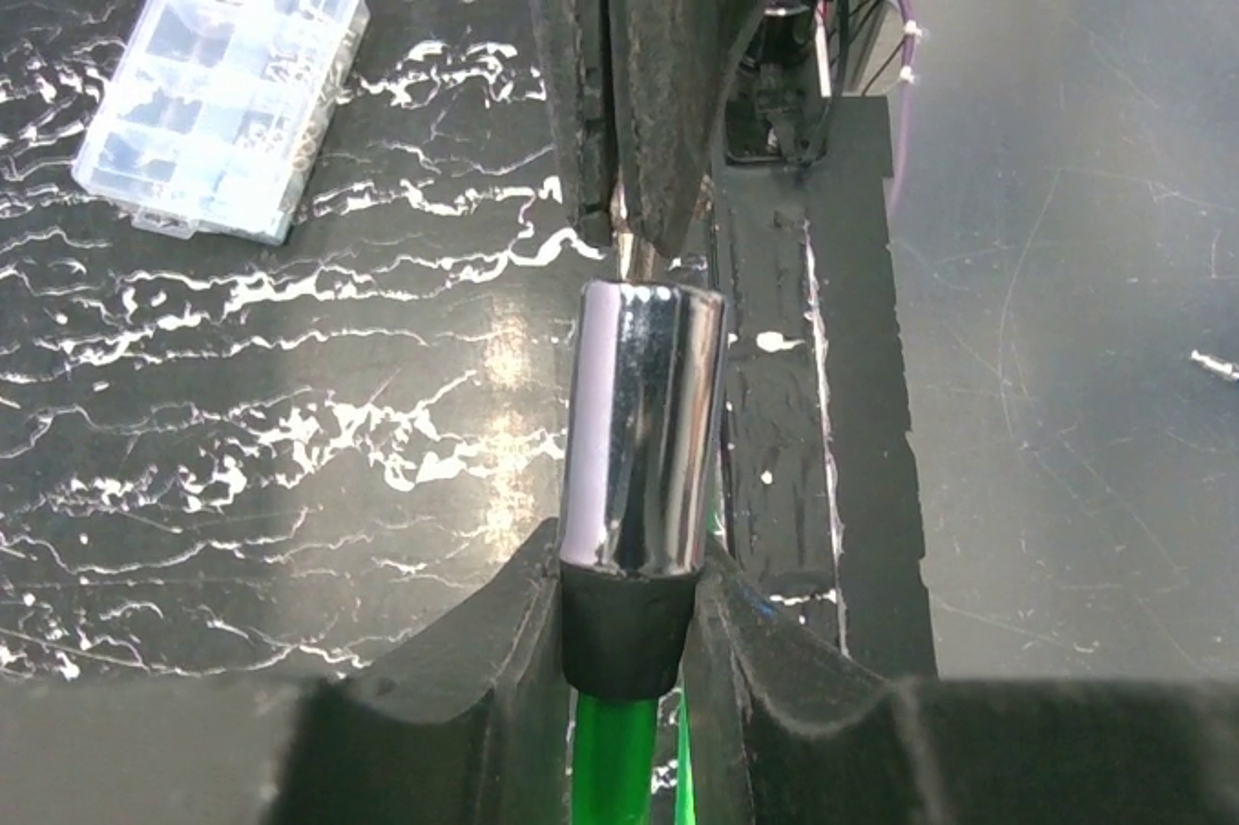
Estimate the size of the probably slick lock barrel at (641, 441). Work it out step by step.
Real size ≈ 5.6 cm
Opposite edges: (618, 700), (656, 284)
Apparent size = sqrt((656 - 618)^2 + (700 - 284)^2) = 418 px
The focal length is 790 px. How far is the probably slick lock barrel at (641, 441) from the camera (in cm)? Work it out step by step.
Distance from the camera = focal length * real size / apparent size = 790 * 5.6 / 418 = 10.6 cm
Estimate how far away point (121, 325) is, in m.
0.533
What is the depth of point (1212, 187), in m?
0.537
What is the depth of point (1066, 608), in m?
0.481
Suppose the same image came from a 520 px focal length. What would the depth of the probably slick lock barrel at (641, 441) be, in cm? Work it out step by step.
Distance from the camera = focal length * real size / apparent size = 520 * 5.6 / 418 = 7.0 cm
